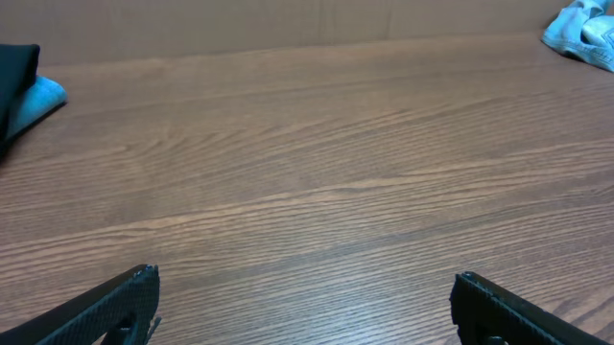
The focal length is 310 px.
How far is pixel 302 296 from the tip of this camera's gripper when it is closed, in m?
0.155

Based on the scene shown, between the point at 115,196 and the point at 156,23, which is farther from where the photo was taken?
the point at 156,23

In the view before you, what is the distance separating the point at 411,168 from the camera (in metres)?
0.351

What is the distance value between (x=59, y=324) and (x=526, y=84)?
0.638 m

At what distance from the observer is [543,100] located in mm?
478

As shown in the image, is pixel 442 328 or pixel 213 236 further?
pixel 213 236

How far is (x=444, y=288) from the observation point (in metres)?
0.247

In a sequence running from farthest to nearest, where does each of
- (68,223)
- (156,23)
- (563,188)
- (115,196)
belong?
(156,23) > (563,188) > (115,196) > (68,223)

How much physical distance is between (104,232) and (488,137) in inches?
17.50

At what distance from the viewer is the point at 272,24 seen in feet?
1.852

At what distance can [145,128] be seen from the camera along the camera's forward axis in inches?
15.38

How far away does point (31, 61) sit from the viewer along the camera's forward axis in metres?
0.373

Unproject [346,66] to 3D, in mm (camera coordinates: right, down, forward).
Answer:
(67, -185, 539)

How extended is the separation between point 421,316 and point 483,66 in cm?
50.4

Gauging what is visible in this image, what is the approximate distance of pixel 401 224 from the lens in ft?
0.959

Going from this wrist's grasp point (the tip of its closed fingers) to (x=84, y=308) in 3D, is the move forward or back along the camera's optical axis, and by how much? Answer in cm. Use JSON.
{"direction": "back", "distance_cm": 2.9}

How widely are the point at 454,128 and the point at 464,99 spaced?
0.092m

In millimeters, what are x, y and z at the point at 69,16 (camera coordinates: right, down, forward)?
(-367, -241, 474)

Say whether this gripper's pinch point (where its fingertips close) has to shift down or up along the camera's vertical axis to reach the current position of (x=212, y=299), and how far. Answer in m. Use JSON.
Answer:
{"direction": "down", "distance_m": 0.062}

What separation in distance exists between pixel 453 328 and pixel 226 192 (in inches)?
8.98

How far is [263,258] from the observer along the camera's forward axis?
262mm

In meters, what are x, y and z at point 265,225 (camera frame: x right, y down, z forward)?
(-0.039, 0.048, 0.286)

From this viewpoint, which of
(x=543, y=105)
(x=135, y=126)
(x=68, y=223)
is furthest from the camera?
(x=543, y=105)

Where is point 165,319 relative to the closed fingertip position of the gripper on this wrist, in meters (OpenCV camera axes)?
(-0.102, 0.072, 0.127)

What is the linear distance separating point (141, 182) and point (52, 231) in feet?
0.274

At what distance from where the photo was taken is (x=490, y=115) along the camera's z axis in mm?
440
